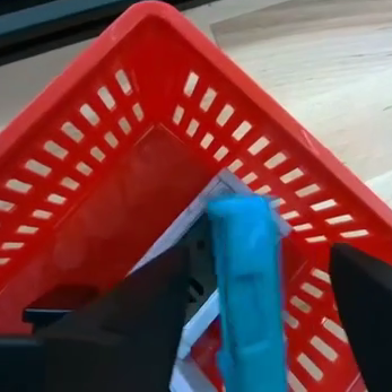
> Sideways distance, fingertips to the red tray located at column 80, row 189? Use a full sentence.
The left/right gap between the gripper fingers and the red tray located at column 80, row 189 measures 6.5 cm to the left.
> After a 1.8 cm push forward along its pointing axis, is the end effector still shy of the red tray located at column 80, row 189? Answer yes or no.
yes
